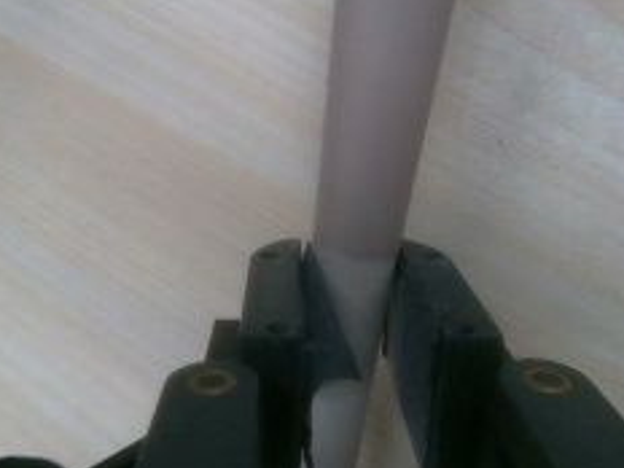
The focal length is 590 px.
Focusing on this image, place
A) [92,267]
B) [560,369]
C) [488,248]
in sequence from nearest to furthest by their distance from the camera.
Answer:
[560,369]
[488,248]
[92,267]

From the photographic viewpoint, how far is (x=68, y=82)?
0.149 metres

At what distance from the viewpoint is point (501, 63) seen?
0.124 metres

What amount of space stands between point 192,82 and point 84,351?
0.242ft

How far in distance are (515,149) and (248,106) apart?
60 millimetres

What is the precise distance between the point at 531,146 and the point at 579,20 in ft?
0.087

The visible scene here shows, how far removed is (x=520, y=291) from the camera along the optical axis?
0.402 ft

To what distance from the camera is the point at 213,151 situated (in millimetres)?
139

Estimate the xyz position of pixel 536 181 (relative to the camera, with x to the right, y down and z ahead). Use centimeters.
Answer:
(4.6, -1.1, 12.2)

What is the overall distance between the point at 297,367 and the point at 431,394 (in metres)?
0.018

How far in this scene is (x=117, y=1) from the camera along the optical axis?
0.478 feet

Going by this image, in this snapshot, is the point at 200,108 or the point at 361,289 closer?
the point at 361,289

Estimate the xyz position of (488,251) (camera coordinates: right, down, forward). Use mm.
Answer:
(37, 4, 124)

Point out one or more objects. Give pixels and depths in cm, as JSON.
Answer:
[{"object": "spoon", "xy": [385, 87], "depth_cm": 7.3}]

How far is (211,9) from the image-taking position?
14.0cm

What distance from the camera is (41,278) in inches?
5.96

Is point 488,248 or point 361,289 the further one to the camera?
point 488,248

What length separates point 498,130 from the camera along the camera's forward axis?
0.406 feet
